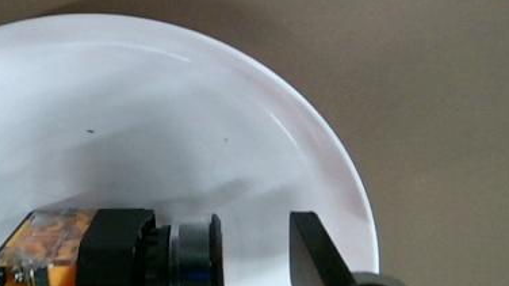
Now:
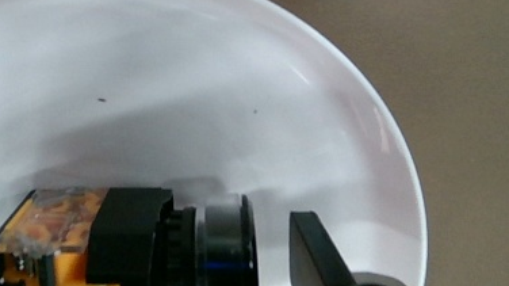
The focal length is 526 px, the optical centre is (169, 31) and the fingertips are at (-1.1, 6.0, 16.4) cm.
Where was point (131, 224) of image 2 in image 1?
[115, 241]
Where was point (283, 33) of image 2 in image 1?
[247, 73]
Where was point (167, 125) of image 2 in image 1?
[148, 153]
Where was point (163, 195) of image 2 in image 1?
[145, 215]
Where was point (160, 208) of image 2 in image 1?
[141, 226]
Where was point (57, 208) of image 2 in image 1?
[52, 227]
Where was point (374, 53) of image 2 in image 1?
[329, 86]
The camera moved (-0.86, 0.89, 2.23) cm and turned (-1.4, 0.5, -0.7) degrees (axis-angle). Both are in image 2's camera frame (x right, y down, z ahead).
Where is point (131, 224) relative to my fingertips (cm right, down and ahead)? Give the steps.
Same point in image 1: (115, 241)
Lens distortion: small
Without the rotation = (115, 241) rotated by (1.4, -0.5, 0.7) degrees = (108, 226)
Parallax in x = 108 - 131 = -23 px
Pixels from centre = 108 - 169 = -61 px
Depth = (focal length × move right - pixels from centre × move ahead) / parallax = (526 × (-0.86) - (-61) × 2.23) / (-23) = (-452.36 - (-136.03)) / (-23) = -316.33 / (-23) = 13.8 cm
Right of the camera = (x - centre x) × depth / focal length = (131 - 169) × 13.8 / 526 = -1.0 cm
Down from the camera = (y - centre y) × depth / focal length = (224 - 31) × 13.8 / 526 = 5.1 cm
Offset = (right, down, depth) - fingertips = (-1.0, 5.1, 13.8) - (-1.1, 6.0, 16.4) = (0.1, -0.9, -2.6) cm
Would the fingertips close on that exact spot? maybe
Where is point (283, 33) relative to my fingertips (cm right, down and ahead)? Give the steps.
Same point in image 1: (247, 73)
Lens distortion: small
Without the rotation = (247, 73) rotated by (1.4, -0.5, 0.7) degrees = (242, 61)
Parallax in x = 242 - 283 = -41 px
Pixels from centre = 242 - 169 = 73 px
Depth = (focal length × move right - pixels from centre × move ahead) / parallax = (526 × (-0.86) - 73 × 2.23) / (-41) = (-452.36 - 162.79) / (-41) = -615.15 / (-41) = 15.0 cm
Right of the camera = (x - centre x) × depth / focal length = (283 - 169) × 15.0 / 526 = 3.3 cm
Down from the camera = (y - centre y) × depth / focal length = (33 - 31) × 15.0 / 526 = 0.1 cm
Offset = (right, down, depth) - fingertips = (3.3, 0.1, 15.0) - (-1.1, 6.0, 16.4) = (4.4, -5.9, -1.4) cm
Would the fingertips close on that exact spot? no
